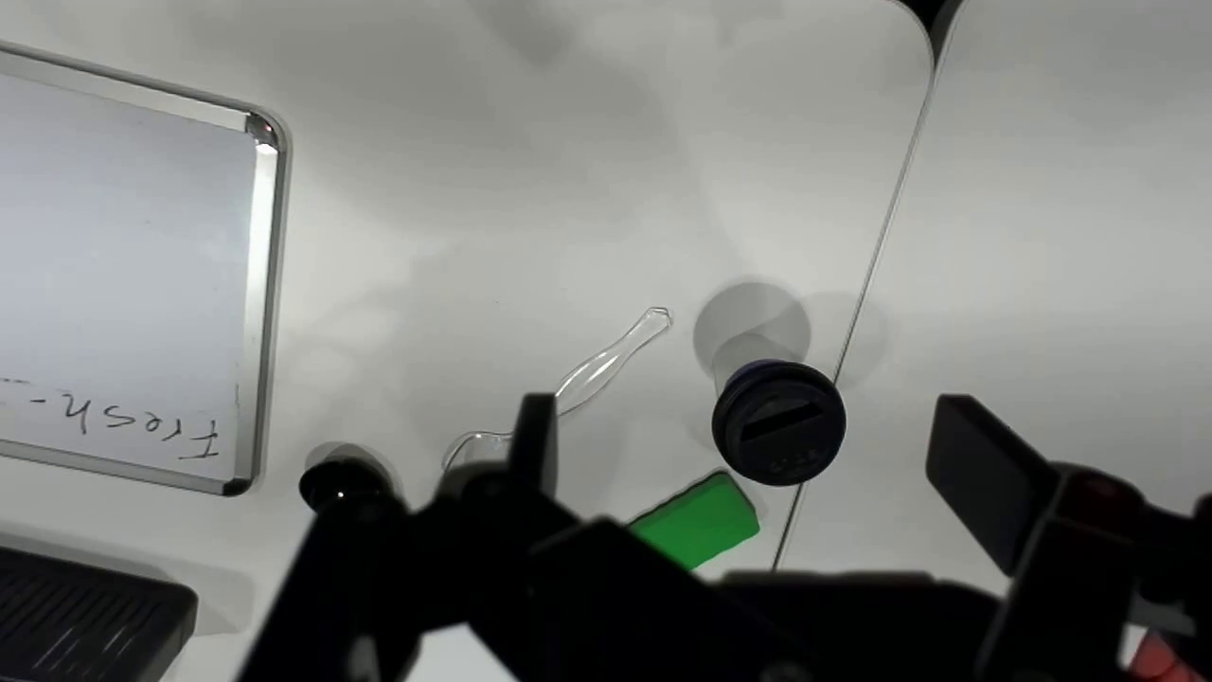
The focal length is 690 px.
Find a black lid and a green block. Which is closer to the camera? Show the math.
Black lid: pixel (780, 410), depth ~ 40.1 cm
Green block: pixel (704, 522), depth ~ 53.3 cm
Comparison: 40.1 < 53.3
Answer: black lid
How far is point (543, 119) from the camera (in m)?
0.438
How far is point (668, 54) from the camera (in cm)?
42.6
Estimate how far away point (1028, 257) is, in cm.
48.4
